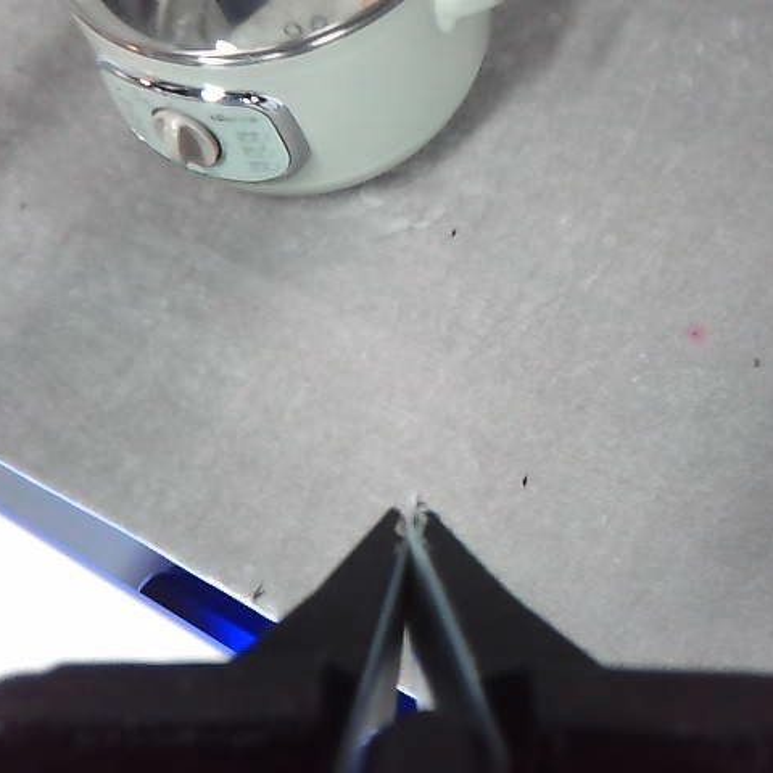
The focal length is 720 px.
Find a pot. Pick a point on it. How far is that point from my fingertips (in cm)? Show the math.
Where the fingertips would meet: at (416, 524), depth ≈ 13.4 cm
Pot: at (324, 111), depth ≈ 38.8 cm
Ahead = object depth - fingertip depth = 38.8 - 13.4 = 25.4 cm
Right of the fingertips ≈ -4.9 cm
Down from the fingertips ≈ -17.1 cm
Straight-line distance = √(ahead² + right² + down²) = √(25.4² + (-4.9)² + (-17.1)²) = 31.0 cm
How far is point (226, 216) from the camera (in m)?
0.481
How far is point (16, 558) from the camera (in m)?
0.429
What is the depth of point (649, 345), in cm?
42.1
